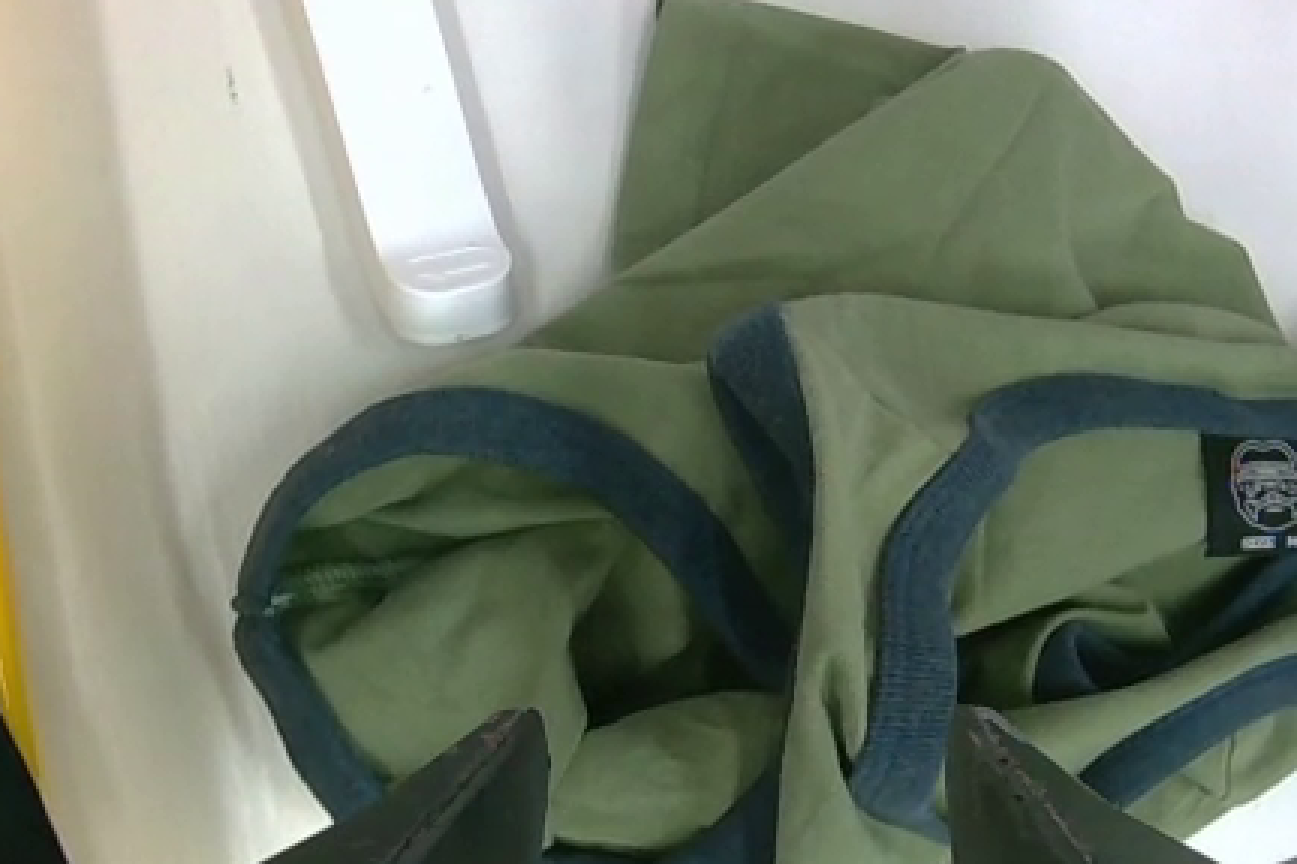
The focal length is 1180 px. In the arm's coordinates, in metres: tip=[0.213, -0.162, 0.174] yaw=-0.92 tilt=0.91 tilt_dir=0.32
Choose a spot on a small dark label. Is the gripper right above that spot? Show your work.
Small dark label: pixel (1265, 480)
Spot straight below the gripper: (549, 661)
Gap right in the image: about 0.191 m
Gap up in the image: about 0.042 m
Image right, in the arm's axes = (cos(yaw), sin(yaw)) = (cos(-0.92), sin(-0.92)) = (0.606, -0.796)
Image up, in the arm's axes = (-sin(yaw), cos(yaw)) = (0.796, 0.606)
Move = gap right * image right + gap up * image up = 0.191 * (0.606, -0.796) + 0.042 * (0.796, 0.606) = (0.149, -0.127) m
Goal = tip + move = (0.213, -0.162) + (0.149, -0.127) = (0.362, -0.289) m
Distance to move = sqrt(0.149^2 + (-0.127)^2) = 0.196 m
Lined up (within 0.02 m)? 0.196 >= 0.02, so no
